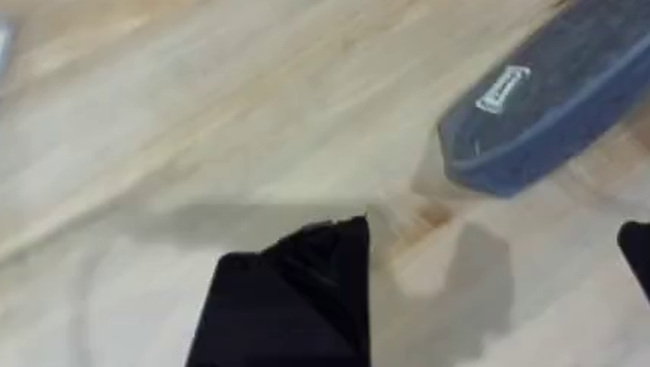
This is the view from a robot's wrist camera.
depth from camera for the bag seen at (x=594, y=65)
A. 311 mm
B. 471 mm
A. 311 mm
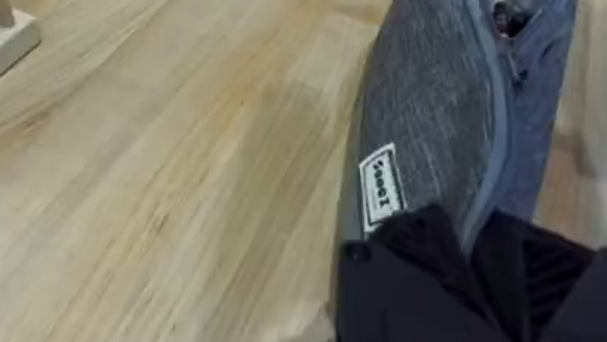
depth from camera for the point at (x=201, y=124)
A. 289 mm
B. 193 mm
A. 289 mm
